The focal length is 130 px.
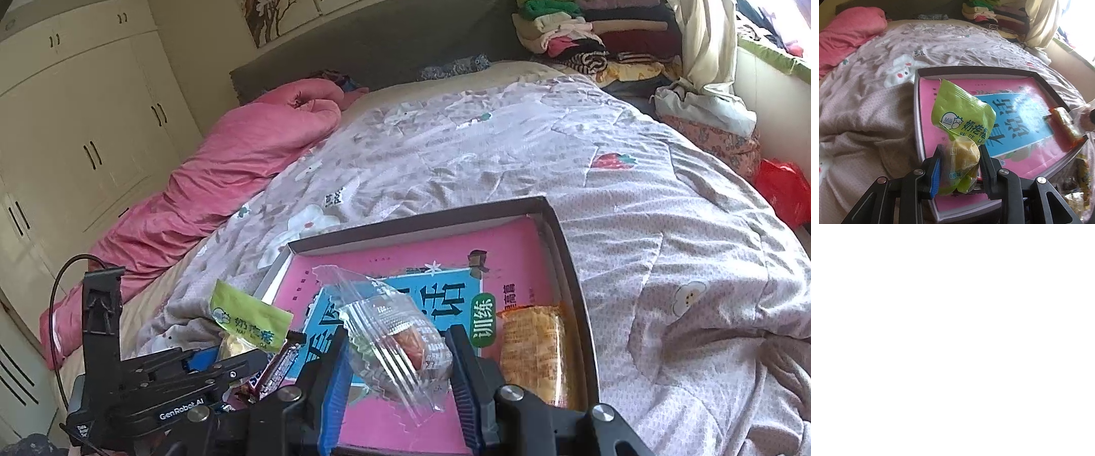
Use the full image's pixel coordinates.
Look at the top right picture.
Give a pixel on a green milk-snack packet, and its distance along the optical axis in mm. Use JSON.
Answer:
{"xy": [961, 109], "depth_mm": 96}

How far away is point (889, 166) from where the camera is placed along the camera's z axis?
0.405 ft

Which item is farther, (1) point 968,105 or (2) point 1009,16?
(2) point 1009,16

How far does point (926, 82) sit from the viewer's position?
0.220 meters

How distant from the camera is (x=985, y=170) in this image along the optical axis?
0.267 feet

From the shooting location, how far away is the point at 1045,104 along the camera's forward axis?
23.5 cm

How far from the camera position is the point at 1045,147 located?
161 millimetres

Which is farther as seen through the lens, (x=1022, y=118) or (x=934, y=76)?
(x=934, y=76)

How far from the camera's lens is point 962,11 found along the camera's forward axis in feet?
4.709

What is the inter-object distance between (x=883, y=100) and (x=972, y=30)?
80.3 cm

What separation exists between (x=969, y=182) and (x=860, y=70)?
0.351 metres

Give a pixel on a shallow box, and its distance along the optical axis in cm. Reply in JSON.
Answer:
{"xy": [975, 70], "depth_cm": 24.8}

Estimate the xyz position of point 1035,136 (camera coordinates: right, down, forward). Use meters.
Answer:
(0.128, 0.040, 0.174)

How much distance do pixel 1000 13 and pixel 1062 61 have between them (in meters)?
1.071

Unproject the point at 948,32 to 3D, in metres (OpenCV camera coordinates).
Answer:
(-0.050, -0.443, 0.594)

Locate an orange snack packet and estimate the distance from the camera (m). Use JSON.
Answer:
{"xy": [1065, 127], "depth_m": 0.172}

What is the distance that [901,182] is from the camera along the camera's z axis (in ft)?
0.230

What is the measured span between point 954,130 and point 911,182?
5.2 cm

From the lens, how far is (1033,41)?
1.239m

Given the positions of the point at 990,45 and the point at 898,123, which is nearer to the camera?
the point at 898,123
